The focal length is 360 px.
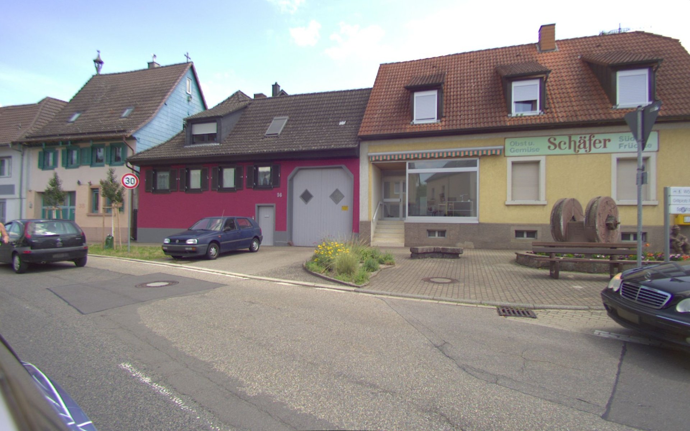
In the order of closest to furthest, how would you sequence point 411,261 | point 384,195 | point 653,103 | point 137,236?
point 653,103 < point 411,261 < point 384,195 < point 137,236

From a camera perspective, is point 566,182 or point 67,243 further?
point 566,182

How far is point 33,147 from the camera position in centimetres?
2283

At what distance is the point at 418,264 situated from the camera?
34.2ft

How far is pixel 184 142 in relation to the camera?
66.2 ft

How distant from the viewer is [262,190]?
1761cm

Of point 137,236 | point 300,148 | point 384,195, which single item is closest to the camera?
point 300,148

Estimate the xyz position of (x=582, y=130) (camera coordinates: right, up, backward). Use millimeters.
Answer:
(8997, 3017, -13289)

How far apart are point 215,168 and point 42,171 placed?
13.0 metres

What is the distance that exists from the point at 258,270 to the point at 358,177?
25.0 ft

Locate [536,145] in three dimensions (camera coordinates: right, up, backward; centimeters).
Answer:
(755, 256, -1378)

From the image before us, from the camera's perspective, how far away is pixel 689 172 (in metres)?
12.2

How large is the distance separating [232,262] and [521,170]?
11.3 m

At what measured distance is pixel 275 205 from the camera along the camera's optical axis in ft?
56.6

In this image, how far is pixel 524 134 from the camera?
45.7ft

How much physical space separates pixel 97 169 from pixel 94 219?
289 centimetres

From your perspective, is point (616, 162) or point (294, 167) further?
point (294, 167)

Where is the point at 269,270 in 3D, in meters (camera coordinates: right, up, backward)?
(-1.89, -1.46, -9.66)

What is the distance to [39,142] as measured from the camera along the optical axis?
70.2 feet

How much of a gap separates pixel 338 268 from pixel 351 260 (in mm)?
355

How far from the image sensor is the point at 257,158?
1704 cm

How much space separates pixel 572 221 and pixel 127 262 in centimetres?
1377

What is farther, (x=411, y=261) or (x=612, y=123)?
(x=612, y=123)
